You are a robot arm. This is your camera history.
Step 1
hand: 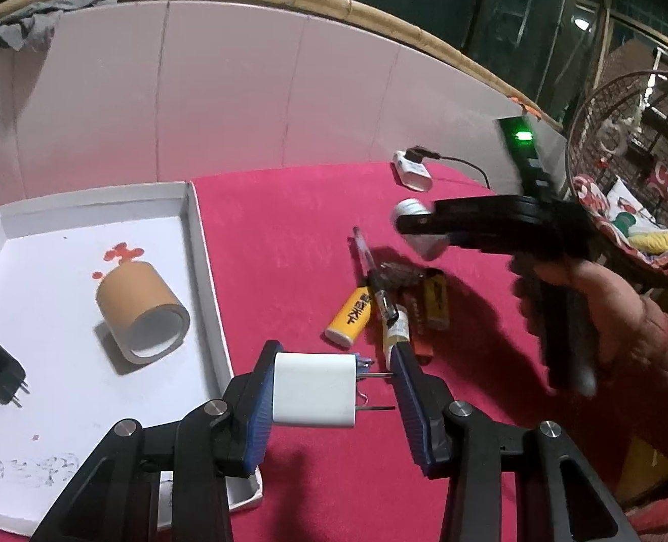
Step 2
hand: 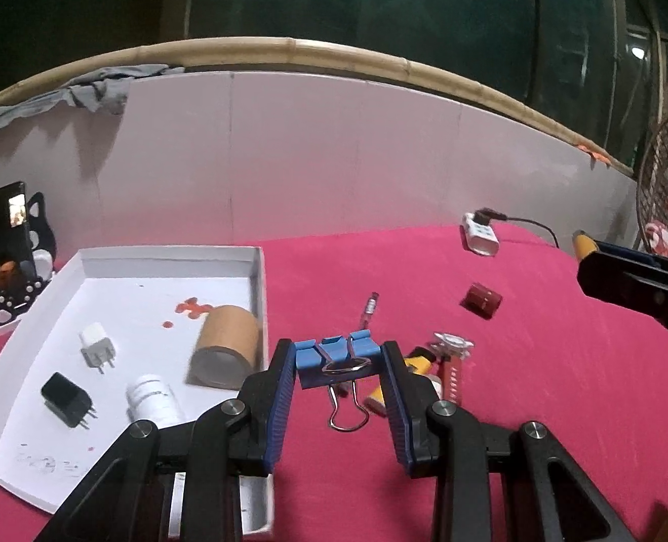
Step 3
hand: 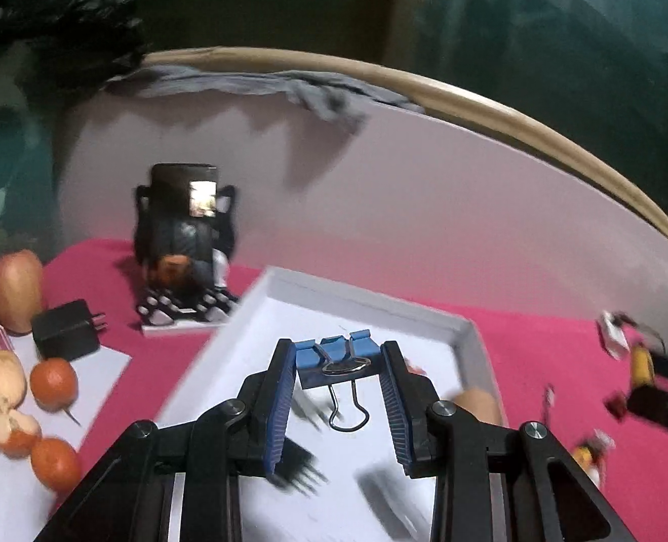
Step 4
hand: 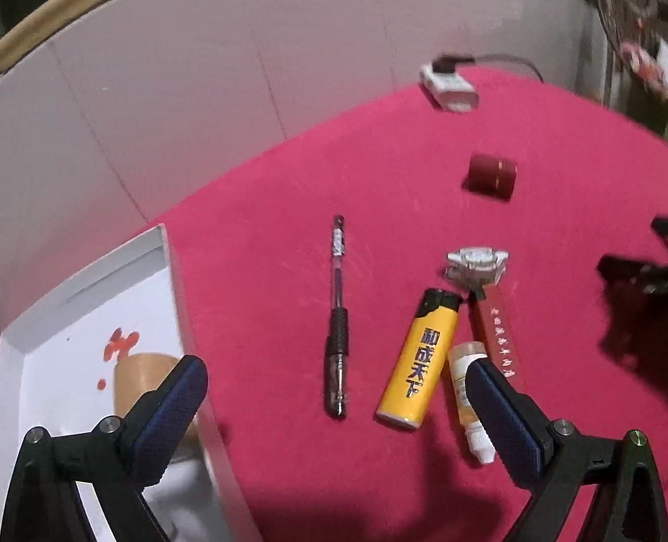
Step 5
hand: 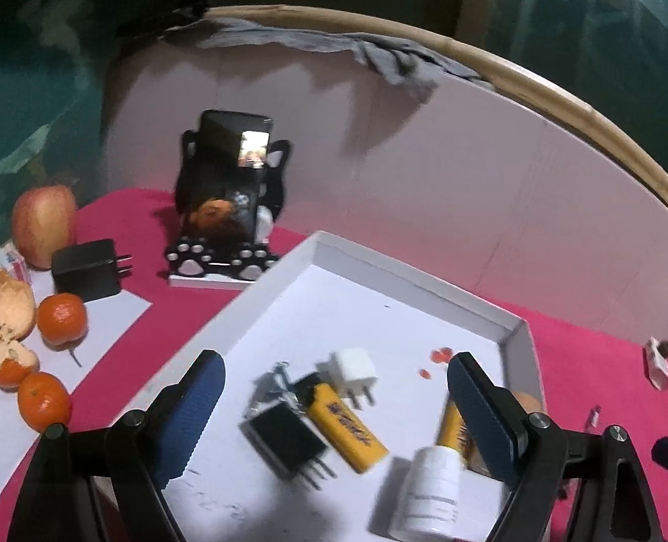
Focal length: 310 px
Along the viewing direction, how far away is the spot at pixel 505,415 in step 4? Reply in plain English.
Measured from the camera, the spot at pixel 505,415 in step 4 is 7.5 centimetres away.

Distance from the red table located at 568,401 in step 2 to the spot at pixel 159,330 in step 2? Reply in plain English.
The segment joining the spot at pixel 159,330 in step 2 and the red table located at 568,401 in step 2 has a length of 41.9 centimetres.

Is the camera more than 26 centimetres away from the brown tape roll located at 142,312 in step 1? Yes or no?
no

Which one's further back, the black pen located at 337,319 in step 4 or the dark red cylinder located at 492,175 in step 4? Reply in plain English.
For the black pen located at 337,319 in step 4 versus the dark red cylinder located at 492,175 in step 4, the deeper object is the dark red cylinder.

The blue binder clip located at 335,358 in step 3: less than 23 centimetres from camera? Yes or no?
yes

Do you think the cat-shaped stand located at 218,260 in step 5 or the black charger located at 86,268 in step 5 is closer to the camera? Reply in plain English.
For the cat-shaped stand located at 218,260 in step 5 versus the black charger located at 86,268 in step 5, closer to the camera is the black charger.

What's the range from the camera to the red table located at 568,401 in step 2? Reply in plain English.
From where the picture was taken, the red table located at 568,401 in step 2 is about 22.8 centimetres away.

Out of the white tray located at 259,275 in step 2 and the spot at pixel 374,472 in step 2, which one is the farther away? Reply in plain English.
Between the white tray located at 259,275 in step 2 and the spot at pixel 374,472 in step 2, the more distant from the lens is the white tray located at 259,275 in step 2.

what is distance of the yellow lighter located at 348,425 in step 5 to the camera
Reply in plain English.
The estimated depth of the yellow lighter located at 348,425 in step 5 from the camera is 18.2 centimetres.

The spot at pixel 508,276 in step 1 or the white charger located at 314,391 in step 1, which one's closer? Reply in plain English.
Comparing the white charger located at 314,391 in step 1 with the spot at pixel 508,276 in step 1, the nearer to the camera is the white charger located at 314,391 in step 1.

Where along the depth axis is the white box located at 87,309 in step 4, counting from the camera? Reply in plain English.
The camera sees the white box located at 87,309 in step 4 at a depth of 23.0 centimetres.

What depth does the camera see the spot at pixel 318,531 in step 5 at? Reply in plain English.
The estimated depth of the spot at pixel 318,531 in step 5 from the camera is 12.9 centimetres.

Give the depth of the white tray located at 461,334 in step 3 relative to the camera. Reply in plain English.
The distance between the lens and the white tray located at 461,334 in step 3 is 35.2 centimetres.

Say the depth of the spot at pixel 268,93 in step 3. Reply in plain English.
The estimated depth of the spot at pixel 268,93 in step 3 from the camera is 30.8 centimetres.

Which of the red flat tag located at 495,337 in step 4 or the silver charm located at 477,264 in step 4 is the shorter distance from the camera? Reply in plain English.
Of the red flat tag located at 495,337 in step 4 and the silver charm located at 477,264 in step 4, nearest the camera position is the red flat tag.

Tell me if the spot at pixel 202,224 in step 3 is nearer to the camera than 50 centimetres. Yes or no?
yes

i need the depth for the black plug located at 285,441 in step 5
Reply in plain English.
Relative to the camera, the black plug located at 285,441 in step 5 sits at a depth of 15.8 centimetres.

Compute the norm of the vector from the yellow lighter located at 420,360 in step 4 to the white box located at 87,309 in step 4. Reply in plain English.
The yellow lighter located at 420,360 in step 4 and the white box located at 87,309 in step 4 sit about 29.3 centimetres from each other.

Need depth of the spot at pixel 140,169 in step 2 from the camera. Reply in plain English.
The spot at pixel 140,169 in step 2 is at a depth of 34.4 centimetres.

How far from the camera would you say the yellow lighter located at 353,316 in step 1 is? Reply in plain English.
The estimated depth of the yellow lighter located at 353,316 in step 1 from the camera is 23.9 centimetres.

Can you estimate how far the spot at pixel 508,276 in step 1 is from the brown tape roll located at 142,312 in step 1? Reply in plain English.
The segment joining the brown tape roll located at 142,312 in step 1 and the spot at pixel 508,276 in step 1 has a length of 39.3 centimetres.

